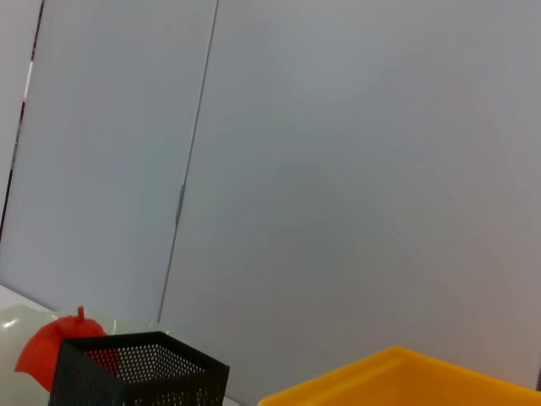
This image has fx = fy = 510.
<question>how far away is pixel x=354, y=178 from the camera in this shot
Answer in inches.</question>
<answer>19.1 in.</answer>
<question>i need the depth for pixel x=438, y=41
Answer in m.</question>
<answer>0.453 m.</answer>
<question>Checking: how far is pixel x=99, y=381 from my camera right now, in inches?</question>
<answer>10.5 in.</answer>
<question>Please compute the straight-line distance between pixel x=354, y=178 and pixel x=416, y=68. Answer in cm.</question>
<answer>11.2 cm.</answer>
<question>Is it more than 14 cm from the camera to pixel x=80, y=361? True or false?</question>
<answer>True.</answer>
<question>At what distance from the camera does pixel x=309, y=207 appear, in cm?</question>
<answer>51.0 cm.</answer>
